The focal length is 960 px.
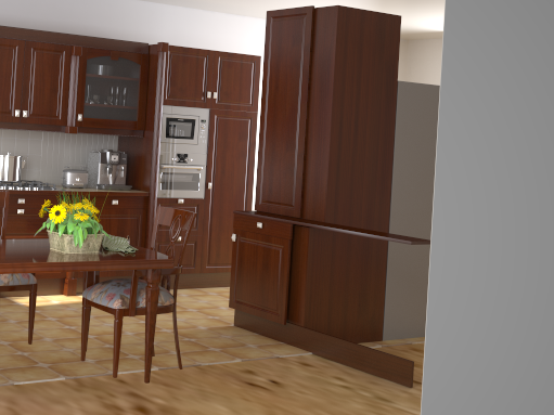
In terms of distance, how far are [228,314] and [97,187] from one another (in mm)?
1581

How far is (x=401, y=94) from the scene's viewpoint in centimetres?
649

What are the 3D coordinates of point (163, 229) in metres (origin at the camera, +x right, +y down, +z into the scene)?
(-0.94, 0.18, 7.90)

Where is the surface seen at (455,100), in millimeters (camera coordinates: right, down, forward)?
(290, -175, 1567)

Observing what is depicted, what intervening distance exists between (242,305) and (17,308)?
5.29 ft

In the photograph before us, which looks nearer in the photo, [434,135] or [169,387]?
[169,387]

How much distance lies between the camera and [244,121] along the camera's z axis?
8290mm

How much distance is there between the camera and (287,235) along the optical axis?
617 centimetres

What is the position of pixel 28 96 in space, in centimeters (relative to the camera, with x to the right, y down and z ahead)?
(-189, -84, 718)

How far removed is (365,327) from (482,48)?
16.4ft

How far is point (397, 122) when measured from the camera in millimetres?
6484

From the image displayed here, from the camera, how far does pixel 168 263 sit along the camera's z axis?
4228 mm

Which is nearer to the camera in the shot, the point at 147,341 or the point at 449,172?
the point at 449,172

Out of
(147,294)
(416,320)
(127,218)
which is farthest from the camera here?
(127,218)

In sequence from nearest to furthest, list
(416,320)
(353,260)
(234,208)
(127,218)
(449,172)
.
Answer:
(449,172)
(353,260)
(416,320)
(127,218)
(234,208)

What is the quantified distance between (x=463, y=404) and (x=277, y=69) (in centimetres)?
506

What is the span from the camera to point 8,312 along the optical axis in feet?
21.6

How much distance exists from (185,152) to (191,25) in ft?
4.32

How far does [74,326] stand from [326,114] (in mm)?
2154

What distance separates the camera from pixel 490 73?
1.61 m

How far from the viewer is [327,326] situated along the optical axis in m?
6.27

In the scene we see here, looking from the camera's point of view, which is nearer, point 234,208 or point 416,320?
point 416,320

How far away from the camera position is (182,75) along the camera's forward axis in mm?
7863
